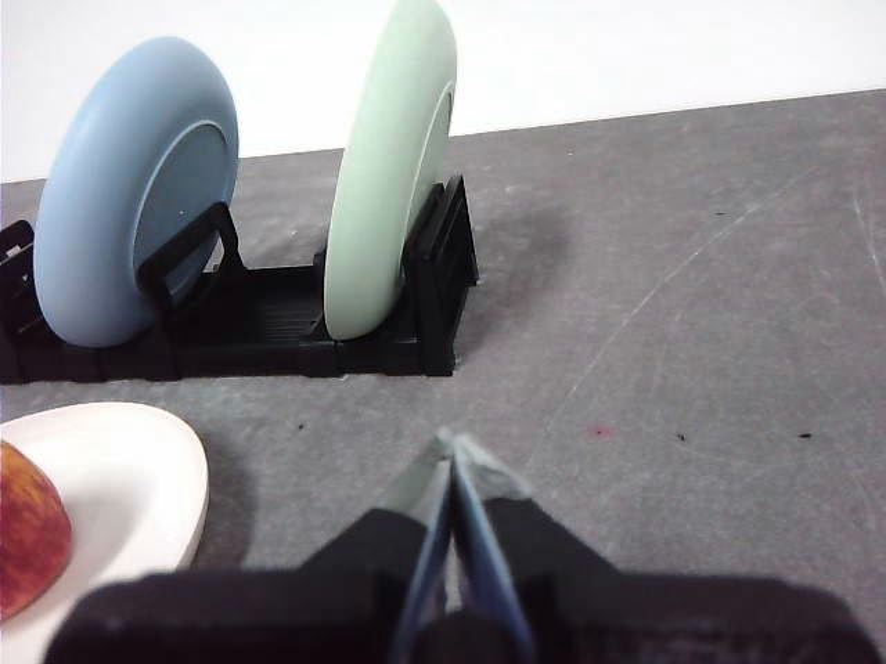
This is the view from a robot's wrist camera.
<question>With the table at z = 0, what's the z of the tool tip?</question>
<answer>I'd estimate 12.4 cm.</answer>
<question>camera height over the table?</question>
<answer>It's 21.8 cm up.</answer>
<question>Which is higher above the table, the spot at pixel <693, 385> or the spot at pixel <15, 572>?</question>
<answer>The spot at pixel <15, 572> is higher.</answer>
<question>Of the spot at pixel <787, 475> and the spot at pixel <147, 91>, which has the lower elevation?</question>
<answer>The spot at pixel <787, 475> is lower.</answer>
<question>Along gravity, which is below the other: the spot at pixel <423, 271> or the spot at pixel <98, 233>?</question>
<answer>The spot at pixel <423, 271> is lower.</answer>
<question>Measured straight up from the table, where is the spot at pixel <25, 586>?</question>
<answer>It's 2.2 cm up.</answer>
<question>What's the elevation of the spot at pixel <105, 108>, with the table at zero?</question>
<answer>It's 16.7 cm up.</answer>
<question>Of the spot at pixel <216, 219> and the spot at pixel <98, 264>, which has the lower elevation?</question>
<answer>The spot at pixel <216, 219> is lower.</answer>
